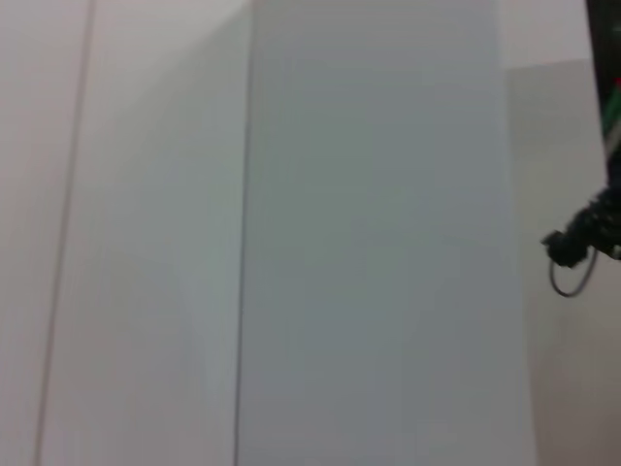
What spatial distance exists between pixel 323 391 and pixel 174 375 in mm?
233

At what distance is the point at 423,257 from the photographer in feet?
2.75

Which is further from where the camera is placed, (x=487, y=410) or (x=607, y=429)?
(x=607, y=429)

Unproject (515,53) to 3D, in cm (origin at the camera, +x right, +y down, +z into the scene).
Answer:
(75.4, -65.0, 213.0)

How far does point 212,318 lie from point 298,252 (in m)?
0.17

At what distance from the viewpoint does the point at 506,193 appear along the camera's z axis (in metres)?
0.84

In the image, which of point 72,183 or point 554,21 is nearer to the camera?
point 72,183

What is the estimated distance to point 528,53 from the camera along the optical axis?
2118 millimetres

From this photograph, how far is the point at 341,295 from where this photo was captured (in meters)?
0.85

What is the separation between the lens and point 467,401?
2.553ft

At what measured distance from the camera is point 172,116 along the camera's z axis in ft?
2.35

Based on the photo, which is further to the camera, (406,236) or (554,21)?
(554,21)

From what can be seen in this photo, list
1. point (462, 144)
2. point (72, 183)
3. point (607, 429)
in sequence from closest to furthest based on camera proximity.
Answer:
point (72, 183) → point (462, 144) → point (607, 429)

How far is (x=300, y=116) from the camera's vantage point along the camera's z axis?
3.086ft

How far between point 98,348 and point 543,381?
1.62 meters

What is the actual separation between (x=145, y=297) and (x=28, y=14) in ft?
0.95

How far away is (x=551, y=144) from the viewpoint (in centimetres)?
200.9

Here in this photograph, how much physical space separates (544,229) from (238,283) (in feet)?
4.58

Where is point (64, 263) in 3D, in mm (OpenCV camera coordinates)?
(-205, 24, 508)

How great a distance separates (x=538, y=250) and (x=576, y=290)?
0.17 meters

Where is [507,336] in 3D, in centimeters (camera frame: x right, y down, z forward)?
(27.0, 13.4, 79.0)

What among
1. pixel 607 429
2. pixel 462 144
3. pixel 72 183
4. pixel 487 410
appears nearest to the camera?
pixel 72 183

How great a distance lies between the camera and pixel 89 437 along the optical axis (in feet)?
1.72
